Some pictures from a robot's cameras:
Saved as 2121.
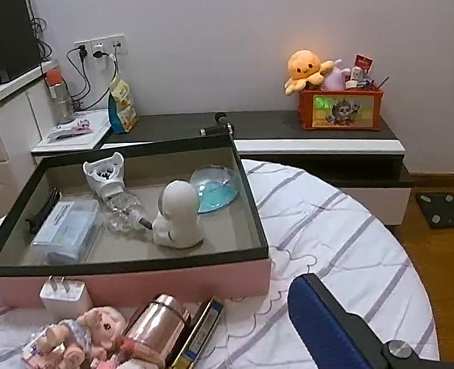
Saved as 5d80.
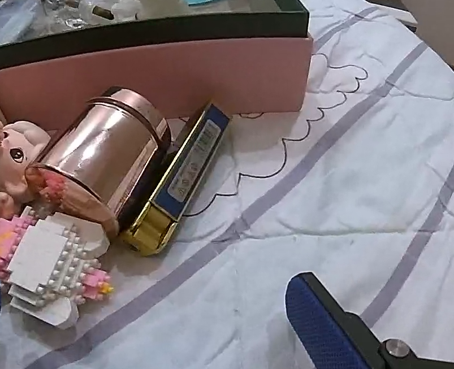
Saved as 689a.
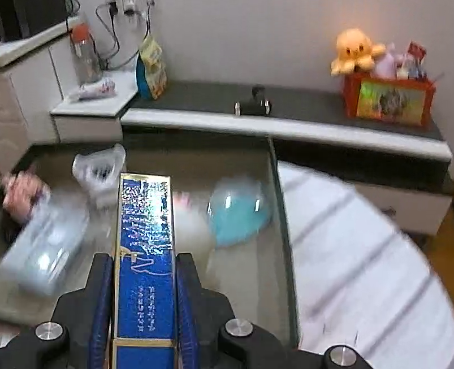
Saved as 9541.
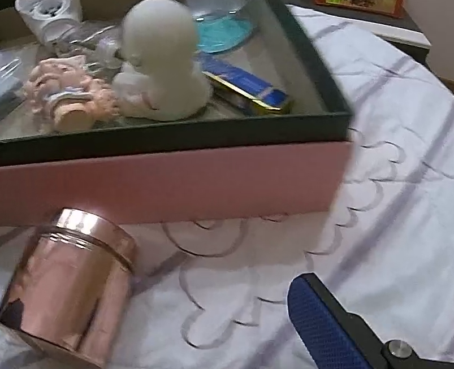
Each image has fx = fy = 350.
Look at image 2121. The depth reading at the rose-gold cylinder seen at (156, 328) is 24.8cm.
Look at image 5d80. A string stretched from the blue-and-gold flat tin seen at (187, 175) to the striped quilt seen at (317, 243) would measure 6.2cm.
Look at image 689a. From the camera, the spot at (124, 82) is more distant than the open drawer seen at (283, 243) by 108.0cm.
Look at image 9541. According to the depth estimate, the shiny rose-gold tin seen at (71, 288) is 10.5cm from the camera.
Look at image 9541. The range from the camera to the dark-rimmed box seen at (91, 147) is 12.2cm.
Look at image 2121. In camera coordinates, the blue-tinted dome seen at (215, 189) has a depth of 43.6cm.
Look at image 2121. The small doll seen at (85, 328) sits 24.3cm from the camera.
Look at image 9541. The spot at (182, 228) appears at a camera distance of 16.0cm.
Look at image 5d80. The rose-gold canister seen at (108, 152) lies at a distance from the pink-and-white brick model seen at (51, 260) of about 4.5cm.
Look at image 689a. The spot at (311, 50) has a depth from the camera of 124.8cm.
